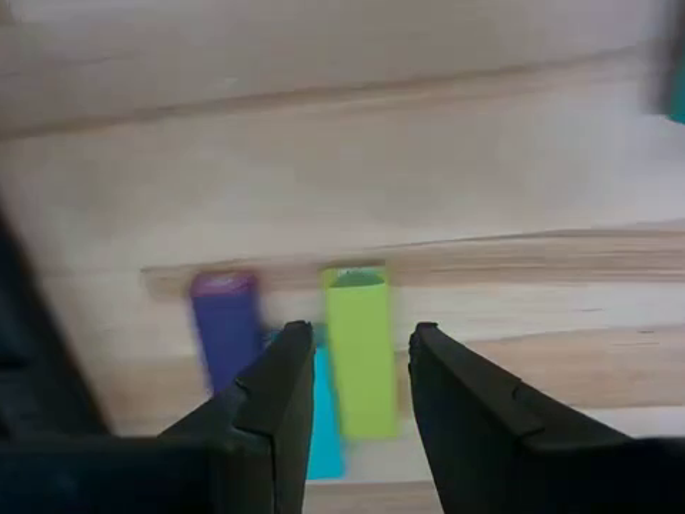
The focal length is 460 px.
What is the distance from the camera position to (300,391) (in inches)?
2.96

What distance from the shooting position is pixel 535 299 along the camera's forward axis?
0.178 meters

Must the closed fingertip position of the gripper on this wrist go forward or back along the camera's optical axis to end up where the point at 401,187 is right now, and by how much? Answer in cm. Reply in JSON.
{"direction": "forward", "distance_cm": 4.9}

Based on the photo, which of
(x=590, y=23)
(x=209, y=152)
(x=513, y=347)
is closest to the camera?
(x=590, y=23)

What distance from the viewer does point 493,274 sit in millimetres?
174

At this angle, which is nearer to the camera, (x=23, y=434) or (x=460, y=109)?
(x=460, y=109)

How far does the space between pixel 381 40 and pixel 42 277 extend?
0.522 feet

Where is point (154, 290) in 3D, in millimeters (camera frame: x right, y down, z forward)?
(-76, 14, 183)

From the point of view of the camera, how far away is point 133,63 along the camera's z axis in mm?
142

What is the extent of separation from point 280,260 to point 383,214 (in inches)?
1.67

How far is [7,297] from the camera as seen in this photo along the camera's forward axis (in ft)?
0.539

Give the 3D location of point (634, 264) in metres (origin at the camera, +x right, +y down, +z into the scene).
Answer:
(0.104, 0.003, 0.169)

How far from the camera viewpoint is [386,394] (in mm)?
193

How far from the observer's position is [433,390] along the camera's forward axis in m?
0.087

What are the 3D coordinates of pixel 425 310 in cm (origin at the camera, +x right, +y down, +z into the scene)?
(3.2, 2.1, 18.2)

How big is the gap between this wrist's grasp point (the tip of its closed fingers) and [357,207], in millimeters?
65

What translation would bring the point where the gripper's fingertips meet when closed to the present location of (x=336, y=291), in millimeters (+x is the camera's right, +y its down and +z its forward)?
(-7, -7, 64)

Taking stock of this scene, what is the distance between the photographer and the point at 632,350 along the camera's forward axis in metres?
0.188

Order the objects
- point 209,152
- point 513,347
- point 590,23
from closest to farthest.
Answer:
1. point 590,23
2. point 209,152
3. point 513,347

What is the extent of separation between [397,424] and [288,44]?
0.511ft

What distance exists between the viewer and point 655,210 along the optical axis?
0.522ft

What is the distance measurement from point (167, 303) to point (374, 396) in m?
0.094

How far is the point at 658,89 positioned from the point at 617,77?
0.043 ft

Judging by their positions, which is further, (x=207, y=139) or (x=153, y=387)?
(x=153, y=387)

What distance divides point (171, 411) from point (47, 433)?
2.07 inches

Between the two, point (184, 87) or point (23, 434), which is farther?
point (23, 434)

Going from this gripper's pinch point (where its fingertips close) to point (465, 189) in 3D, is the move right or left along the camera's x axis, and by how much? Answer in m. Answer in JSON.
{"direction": "right", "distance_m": 0.037}
